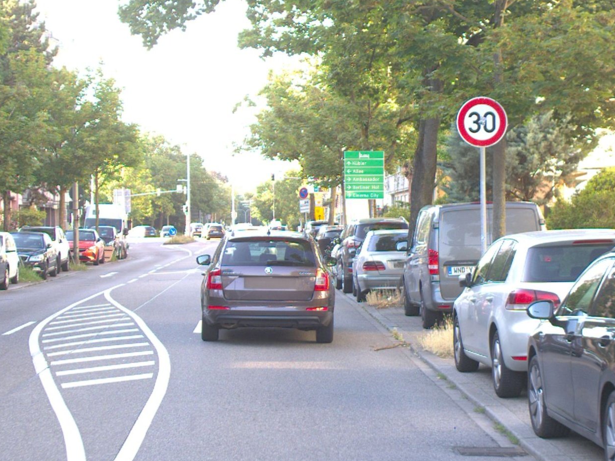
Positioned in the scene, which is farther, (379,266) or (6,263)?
(6,263)

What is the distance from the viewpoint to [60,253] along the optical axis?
2055 inches

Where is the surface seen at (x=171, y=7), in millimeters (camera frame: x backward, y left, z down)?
(-29302, 2355, -3835)

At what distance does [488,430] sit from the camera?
44.0 ft

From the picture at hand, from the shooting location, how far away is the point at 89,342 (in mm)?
21480

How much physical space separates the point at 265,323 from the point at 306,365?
7.28 ft

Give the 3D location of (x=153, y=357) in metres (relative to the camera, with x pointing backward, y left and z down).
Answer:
(-19.22, 1.74, 1.43)

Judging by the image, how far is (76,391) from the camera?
15.2 metres

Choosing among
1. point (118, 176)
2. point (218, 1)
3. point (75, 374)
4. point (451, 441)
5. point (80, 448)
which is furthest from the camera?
point (118, 176)

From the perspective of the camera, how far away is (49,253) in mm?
51849

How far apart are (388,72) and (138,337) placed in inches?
603

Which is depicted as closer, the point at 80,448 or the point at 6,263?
the point at 80,448

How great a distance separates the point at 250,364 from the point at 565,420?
6974 millimetres

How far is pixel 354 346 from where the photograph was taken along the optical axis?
21716mm

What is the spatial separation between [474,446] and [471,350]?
18.0 feet

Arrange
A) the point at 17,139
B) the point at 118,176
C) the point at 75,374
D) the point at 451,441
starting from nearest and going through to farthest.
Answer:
the point at 451,441 < the point at 75,374 < the point at 17,139 < the point at 118,176

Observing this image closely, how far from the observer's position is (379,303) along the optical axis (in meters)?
31.6

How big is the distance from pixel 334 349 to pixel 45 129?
29.9 meters

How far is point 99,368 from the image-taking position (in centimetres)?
1752

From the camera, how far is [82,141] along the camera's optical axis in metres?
60.3

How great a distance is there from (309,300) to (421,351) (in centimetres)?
152

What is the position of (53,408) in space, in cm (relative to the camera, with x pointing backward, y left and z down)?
(-1388, 208, 145)

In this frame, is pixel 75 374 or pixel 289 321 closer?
pixel 75 374
